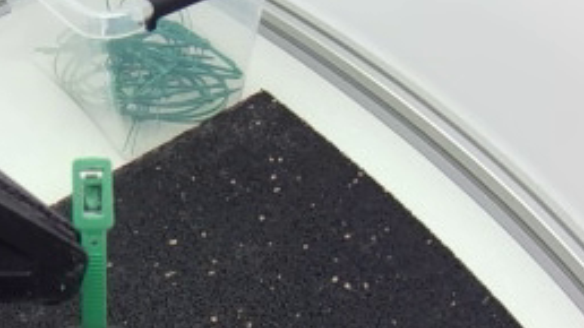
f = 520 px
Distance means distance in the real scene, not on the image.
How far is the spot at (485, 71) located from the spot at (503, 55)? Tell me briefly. roughly 0.029 m
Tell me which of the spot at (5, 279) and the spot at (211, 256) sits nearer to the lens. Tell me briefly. The spot at (5, 279) is in front.
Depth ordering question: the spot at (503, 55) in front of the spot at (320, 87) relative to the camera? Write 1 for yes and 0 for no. 1
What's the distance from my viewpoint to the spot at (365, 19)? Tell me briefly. It's about 0.549 m away.
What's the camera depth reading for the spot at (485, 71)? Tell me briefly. Somewhere near 0.469 m.
